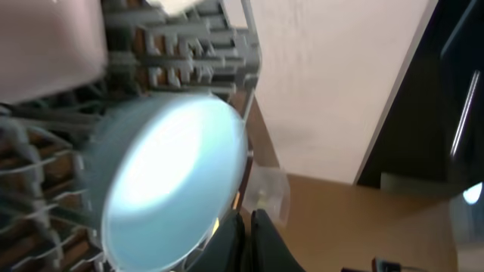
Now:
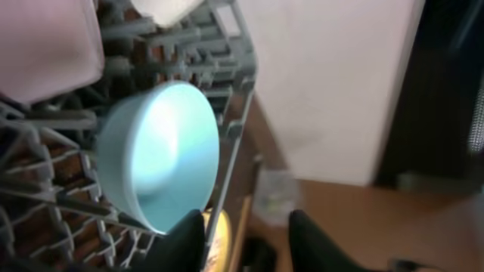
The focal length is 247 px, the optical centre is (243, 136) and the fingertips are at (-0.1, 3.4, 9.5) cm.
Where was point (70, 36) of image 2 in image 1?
[73, 30]
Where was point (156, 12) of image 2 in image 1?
[166, 2]
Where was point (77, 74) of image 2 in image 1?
[79, 73]
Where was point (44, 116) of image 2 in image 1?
[34, 115]
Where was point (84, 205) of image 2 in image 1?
[72, 215]
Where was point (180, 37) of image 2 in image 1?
[186, 28]
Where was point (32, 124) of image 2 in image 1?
[19, 122]
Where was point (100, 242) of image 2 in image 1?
[89, 246]
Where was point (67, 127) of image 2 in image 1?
[59, 127]
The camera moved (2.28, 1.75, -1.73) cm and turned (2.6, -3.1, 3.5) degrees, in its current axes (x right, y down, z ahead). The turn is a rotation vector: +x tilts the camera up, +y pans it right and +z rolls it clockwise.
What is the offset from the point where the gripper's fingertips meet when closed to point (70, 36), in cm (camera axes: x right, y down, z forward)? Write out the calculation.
Same point in image 1: (73, 30)
Lens distortion: small
Without the rotation = (73, 30) rotated by (-2.6, 3.1, -3.5) degrees = (89, 56)
Disparity in y = 56 - 36 = 20 px
Pixels from centre = 56 - 136 = -80 px
Depth = (focal length * move down - pixels from centre * move ahead) / disparity = (247 * 1.75 - (-80) * (-1.73)) / 20 = (432.25 - 138.4) / 20 = 293.85 / 20 = 14.7 cm
Right of the camera: about -10.5 cm
Down from the camera: about -6.0 cm
From the fingertips = (right, down, depth) - fingertips = (-10.5, -6.0, 14.7) - (-0.1, 3.4, 9.5) = (-10.4, -9.4, 5.2) cm
Between the fingers? no
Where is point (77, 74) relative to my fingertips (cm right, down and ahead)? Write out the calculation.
Same point in image 1: (79, 73)
Lens distortion: small
Without the rotation = (79, 73) rotated by (-2.6, 3.1, -3.5) degrees = (96, 96)
Disparity in y = 96 - 74 = 22 px
Pixels from centre = 96 - 136 = -40 px
Depth = (focal length * move down - pixels from centre * move ahead) / disparity = (247 * 1.75 - (-40) * (-1.73)) / 22 = (432.25 - 69.2) / 22 = 363.05 / 22 = 16.5 cm
Right of the camera: about -11.3 cm
Down from the camera: about -4.2 cm
From the fingertips = (right, down, depth) - fingertips = (-11.3, -4.2, 16.5) - (-0.1, 3.4, 9.5) = (-11.2, -7.6, 7.0) cm
Between the fingers? no
